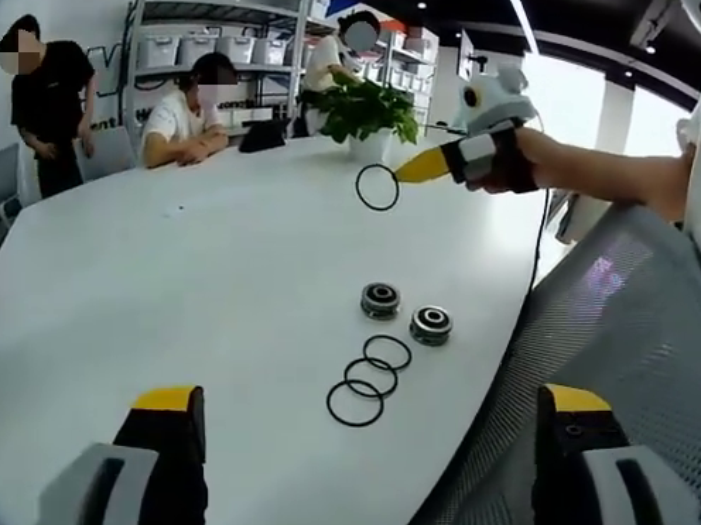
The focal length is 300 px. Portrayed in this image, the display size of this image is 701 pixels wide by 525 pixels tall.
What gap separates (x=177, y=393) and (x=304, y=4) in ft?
10.013

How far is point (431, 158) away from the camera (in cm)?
24.9

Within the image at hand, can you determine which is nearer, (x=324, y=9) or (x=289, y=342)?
(x=289, y=342)

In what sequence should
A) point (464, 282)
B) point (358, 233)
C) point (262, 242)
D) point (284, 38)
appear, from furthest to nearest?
point (284, 38)
point (358, 233)
point (262, 242)
point (464, 282)

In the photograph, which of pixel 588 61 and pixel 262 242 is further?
pixel 588 61

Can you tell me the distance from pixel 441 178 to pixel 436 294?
620mm

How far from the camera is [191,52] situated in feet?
5.047

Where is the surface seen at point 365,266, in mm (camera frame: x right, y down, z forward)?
(19, 5, 388)

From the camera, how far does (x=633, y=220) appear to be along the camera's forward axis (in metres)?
0.214

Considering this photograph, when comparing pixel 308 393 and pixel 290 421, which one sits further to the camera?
pixel 308 393

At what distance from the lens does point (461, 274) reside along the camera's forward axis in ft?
1.266

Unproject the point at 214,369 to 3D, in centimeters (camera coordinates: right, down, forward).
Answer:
(-11.8, 9.1, 22.5)

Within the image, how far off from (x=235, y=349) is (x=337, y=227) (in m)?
0.284

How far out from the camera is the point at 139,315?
264 millimetres

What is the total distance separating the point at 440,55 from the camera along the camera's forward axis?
465.2cm

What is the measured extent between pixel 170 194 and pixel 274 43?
2228 millimetres

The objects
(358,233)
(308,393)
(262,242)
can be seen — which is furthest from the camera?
(358,233)

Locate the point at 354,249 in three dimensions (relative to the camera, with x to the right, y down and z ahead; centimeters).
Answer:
(0.5, -1.9, 42.9)

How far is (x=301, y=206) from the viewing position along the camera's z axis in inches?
21.99

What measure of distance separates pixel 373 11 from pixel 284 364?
15.795 feet

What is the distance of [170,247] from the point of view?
39.1 centimetres

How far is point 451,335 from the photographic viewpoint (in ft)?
0.930

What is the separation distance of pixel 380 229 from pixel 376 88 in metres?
0.606
